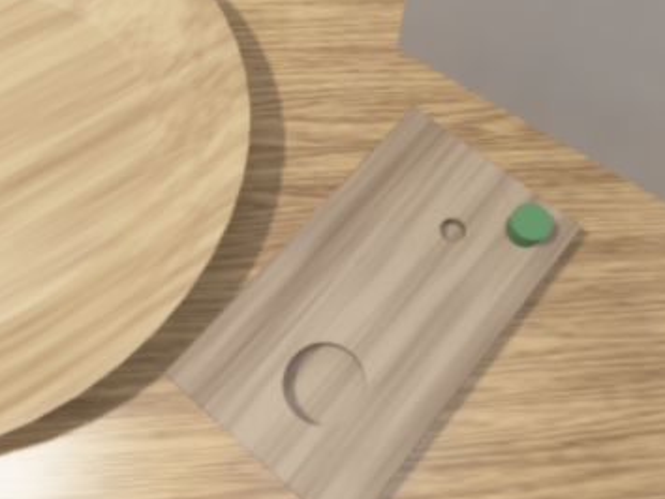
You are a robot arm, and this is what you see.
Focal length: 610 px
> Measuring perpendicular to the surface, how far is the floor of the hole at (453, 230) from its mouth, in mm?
5
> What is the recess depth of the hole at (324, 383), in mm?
6
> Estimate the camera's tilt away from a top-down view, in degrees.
20
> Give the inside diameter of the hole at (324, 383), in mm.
28
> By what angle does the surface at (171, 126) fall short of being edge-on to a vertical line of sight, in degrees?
70
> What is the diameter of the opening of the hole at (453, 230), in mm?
10
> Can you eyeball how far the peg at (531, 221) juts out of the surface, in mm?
8
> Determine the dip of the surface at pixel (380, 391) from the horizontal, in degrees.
0
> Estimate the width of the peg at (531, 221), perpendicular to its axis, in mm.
15
